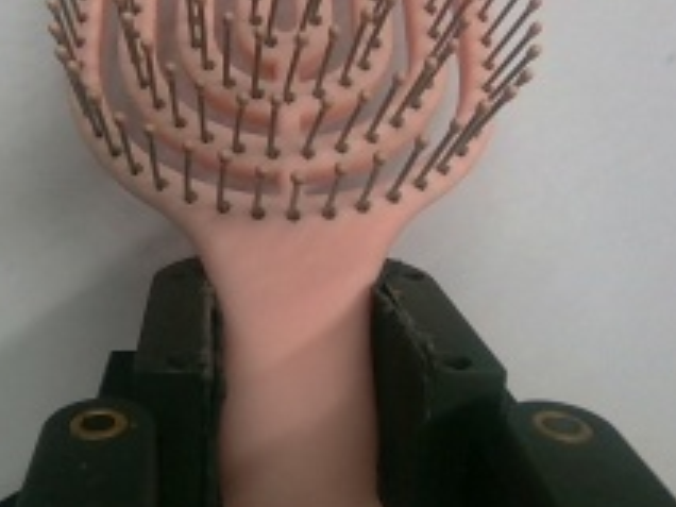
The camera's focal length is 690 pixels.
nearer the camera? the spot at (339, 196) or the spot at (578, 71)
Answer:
spot at (339, 196)
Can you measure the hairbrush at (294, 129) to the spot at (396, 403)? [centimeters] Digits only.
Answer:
3.7
